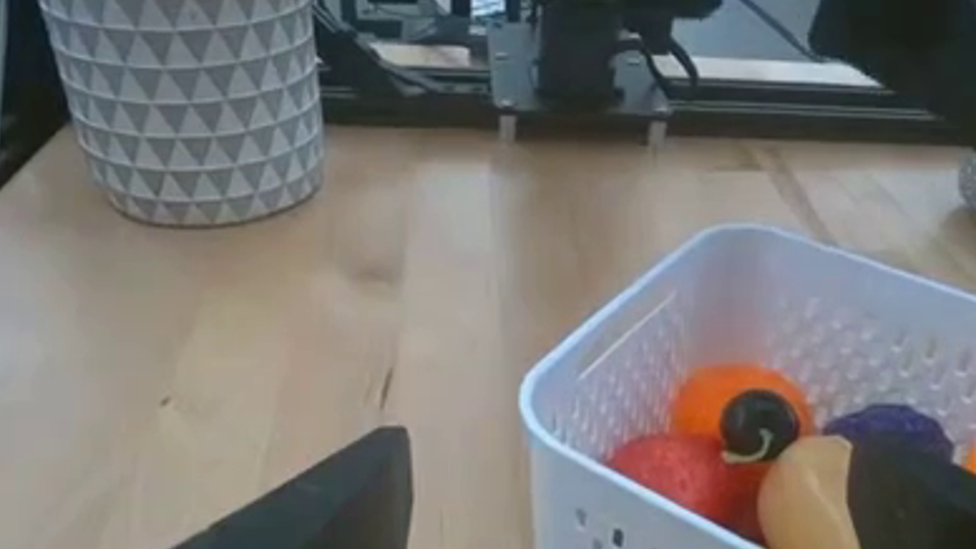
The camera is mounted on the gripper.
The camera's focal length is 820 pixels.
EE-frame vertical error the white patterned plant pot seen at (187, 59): up: 46 millimeters
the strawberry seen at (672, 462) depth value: 263 millimeters
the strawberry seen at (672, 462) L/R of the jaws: right
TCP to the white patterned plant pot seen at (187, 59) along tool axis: 320 millimeters
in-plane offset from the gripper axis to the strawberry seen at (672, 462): right: 27 millimeters, down: 73 millimeters
